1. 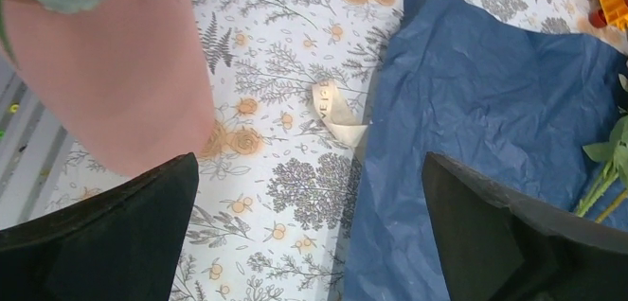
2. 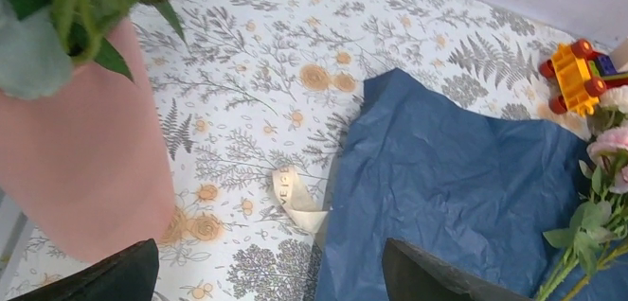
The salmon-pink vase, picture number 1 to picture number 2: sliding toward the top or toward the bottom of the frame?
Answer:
Toward the bottom.
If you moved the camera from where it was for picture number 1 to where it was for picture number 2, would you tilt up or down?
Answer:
Up.
